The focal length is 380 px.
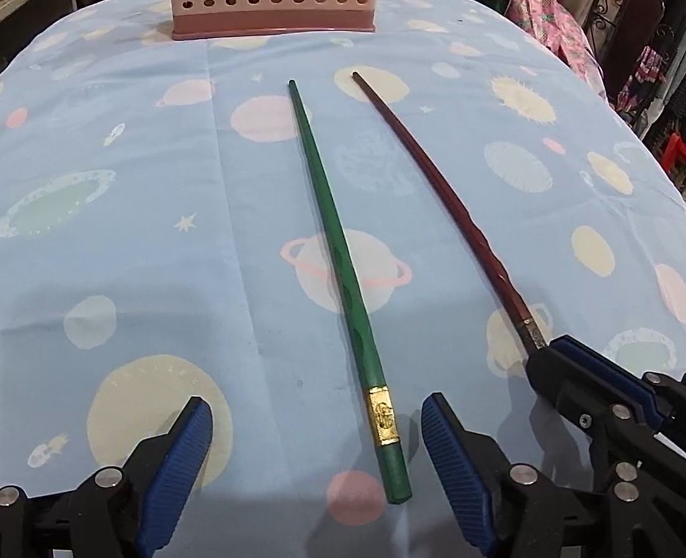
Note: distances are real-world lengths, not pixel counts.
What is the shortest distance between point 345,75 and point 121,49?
0.671ft

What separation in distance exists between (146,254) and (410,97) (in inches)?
7.70

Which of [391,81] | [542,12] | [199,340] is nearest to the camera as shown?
[199,340]

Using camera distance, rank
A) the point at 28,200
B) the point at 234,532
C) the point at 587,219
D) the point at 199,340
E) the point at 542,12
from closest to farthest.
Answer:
the point at 234,532
the point at 199,340
the point at 28,200
the point at 587,219
the point at 542,12

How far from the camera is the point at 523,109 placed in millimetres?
262

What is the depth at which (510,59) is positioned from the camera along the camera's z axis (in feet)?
1.062

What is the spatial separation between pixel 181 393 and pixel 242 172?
0.109 meters

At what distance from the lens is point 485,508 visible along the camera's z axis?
67 millimetres

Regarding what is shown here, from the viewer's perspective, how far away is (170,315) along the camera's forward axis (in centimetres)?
13.4

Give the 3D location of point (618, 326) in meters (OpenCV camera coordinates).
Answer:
(0.146, 0.022, 0.162)

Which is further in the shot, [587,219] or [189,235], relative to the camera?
[587,219]

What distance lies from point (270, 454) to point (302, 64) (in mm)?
251

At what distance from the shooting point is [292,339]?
0.136 metres

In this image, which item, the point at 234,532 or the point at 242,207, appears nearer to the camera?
the point at 234,532

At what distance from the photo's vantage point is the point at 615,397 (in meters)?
0.101

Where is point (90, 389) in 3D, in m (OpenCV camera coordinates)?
(-0.091, 0.040, 0.113)

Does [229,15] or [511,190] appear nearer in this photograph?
[511,190]

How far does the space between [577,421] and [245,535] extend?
0.117m

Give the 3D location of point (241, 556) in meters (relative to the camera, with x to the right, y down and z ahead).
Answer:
(-0.030, 0.086, 0.093)

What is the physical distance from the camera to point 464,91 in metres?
0.258

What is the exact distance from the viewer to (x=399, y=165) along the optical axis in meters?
0.196

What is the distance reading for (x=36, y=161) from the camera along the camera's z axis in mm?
170

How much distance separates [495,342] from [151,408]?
134mm
